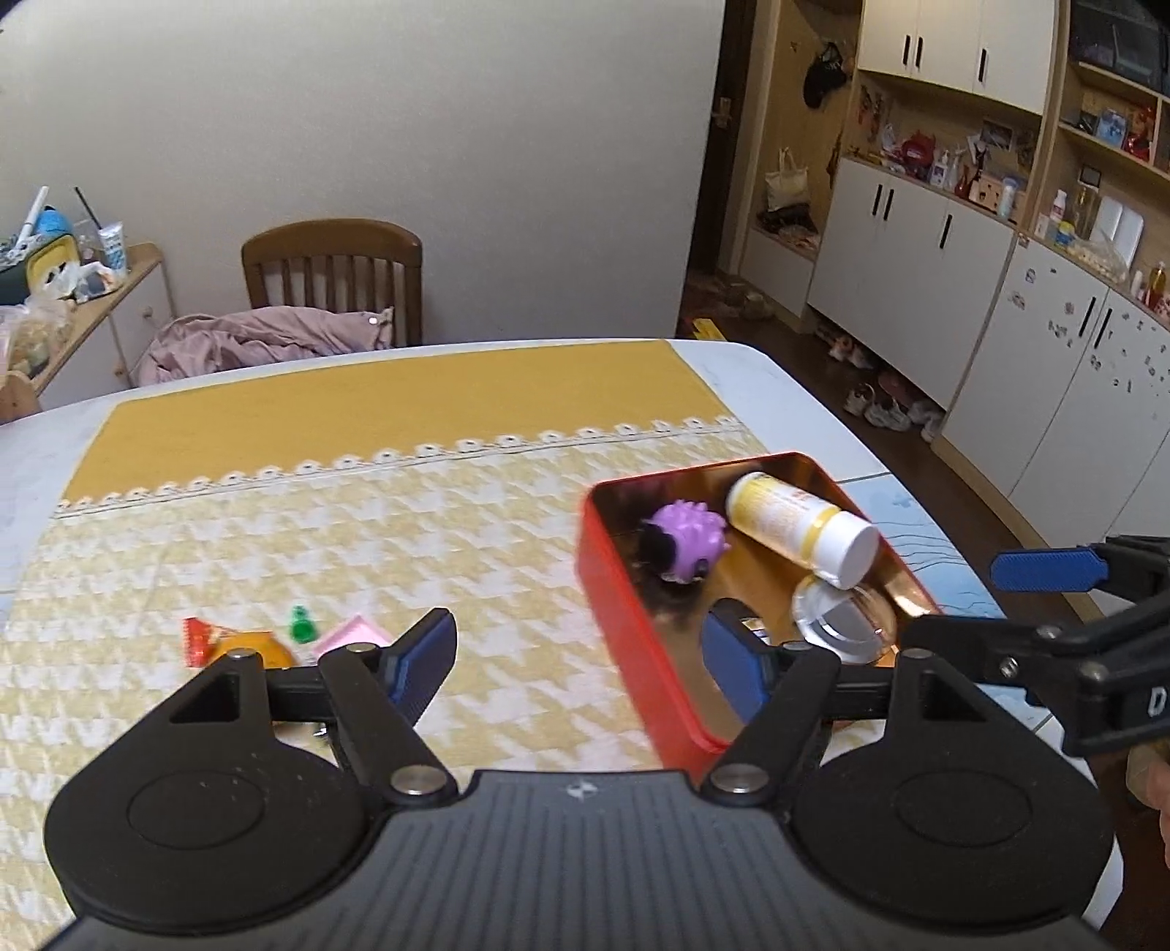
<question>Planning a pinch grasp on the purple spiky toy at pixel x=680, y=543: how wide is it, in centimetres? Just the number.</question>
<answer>5.0</answer>
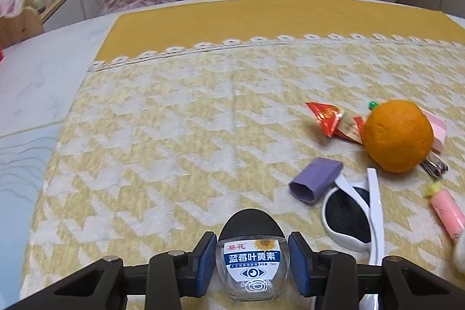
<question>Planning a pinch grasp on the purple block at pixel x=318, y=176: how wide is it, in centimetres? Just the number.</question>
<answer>2.0</answer>
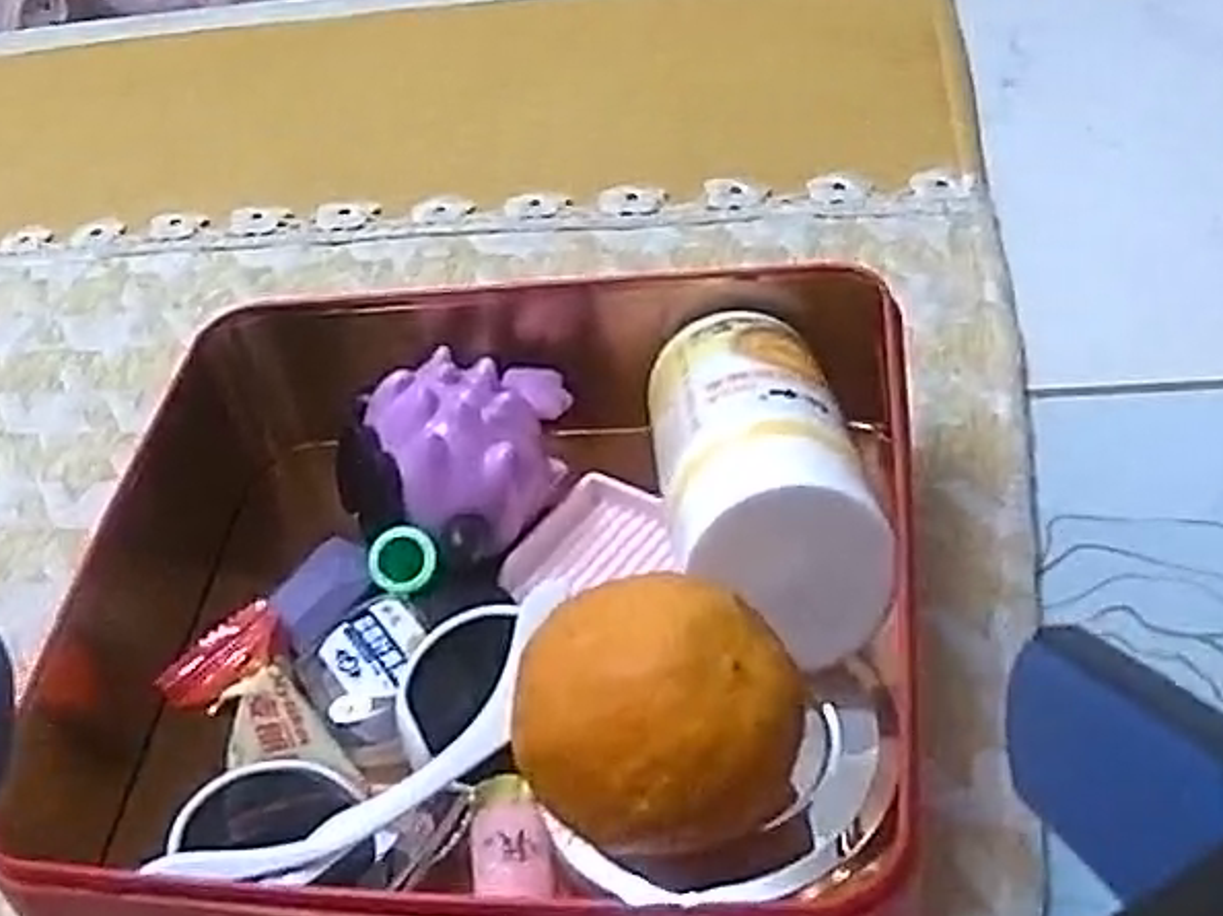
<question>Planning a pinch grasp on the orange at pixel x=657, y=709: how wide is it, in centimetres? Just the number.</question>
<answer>5.1</answer>
